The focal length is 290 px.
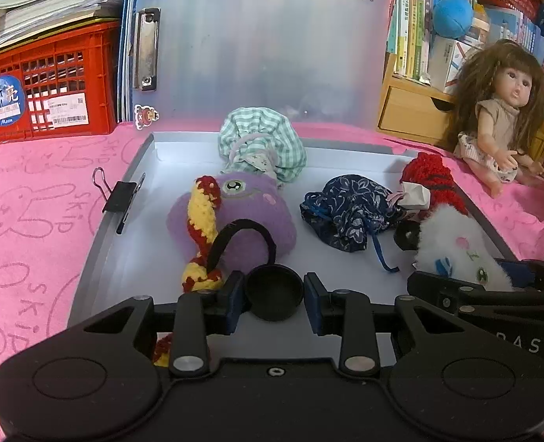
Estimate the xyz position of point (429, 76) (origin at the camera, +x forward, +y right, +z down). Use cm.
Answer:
(40.5, 27.2, -24.6)

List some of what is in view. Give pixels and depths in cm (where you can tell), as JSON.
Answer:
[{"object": "black round cap", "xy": [274, 292], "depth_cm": 15.6}, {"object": "clipboard", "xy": [262, 48], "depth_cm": 30.8}, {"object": "purple plush", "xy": [238, 216]}, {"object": "doll", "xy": [501, 110], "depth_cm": 32.0}, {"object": "grey tray", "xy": [113, 243], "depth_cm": 16.8}]

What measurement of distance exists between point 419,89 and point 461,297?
0.379m

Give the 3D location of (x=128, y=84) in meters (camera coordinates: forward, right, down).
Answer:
(0.312, -0.184, -0.171)

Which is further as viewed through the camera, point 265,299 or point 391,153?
point 391,153

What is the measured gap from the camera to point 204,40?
11.25 inches

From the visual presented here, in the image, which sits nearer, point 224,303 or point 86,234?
point 224,303

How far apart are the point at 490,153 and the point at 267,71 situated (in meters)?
0.320

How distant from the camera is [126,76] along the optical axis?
0.990ft

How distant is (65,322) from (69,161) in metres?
0.205

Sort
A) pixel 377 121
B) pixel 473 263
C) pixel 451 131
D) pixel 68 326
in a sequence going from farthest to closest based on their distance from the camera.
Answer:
1. pixel 451 131
2. pixel 377 121
3. pixel 473 263
4. pixel 68 326

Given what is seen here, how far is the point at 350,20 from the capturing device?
29.8 centimetres

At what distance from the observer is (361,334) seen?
7.3cm

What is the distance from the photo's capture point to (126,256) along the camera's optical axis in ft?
0.563

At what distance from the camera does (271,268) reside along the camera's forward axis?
157 mm

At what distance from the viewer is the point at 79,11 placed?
203 millimetres

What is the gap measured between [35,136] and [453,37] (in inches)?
25.67

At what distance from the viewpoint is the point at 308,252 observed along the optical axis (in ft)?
0.668
